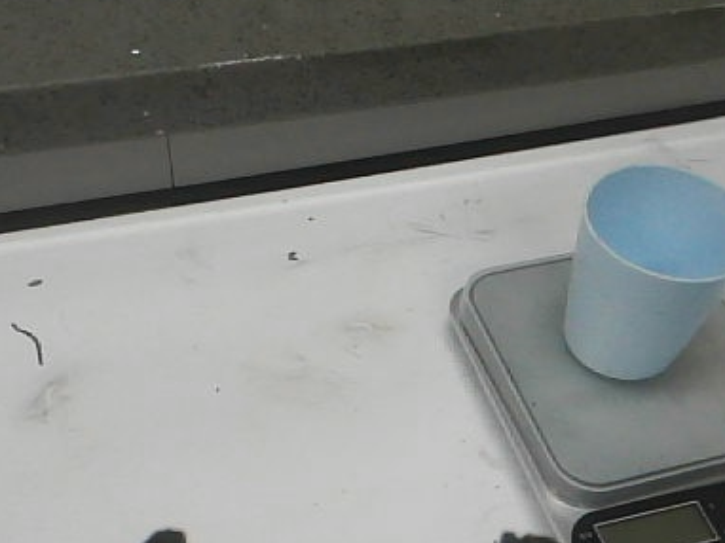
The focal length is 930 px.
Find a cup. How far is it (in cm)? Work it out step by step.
Location: (667, 238)
Opposite edges: (575, 353), (706, 178)
Apparent size = √((706 - 575)² + (353 - 178)²) = 219 px
Actual size ≈ 9.9 cm
Distance from the camera = focal length · actual size / apparent size = 930 · 9.9 / 219 = 42.0 cm
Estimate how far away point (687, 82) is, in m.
0.64
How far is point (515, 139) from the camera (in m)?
0.63
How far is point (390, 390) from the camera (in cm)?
49.4
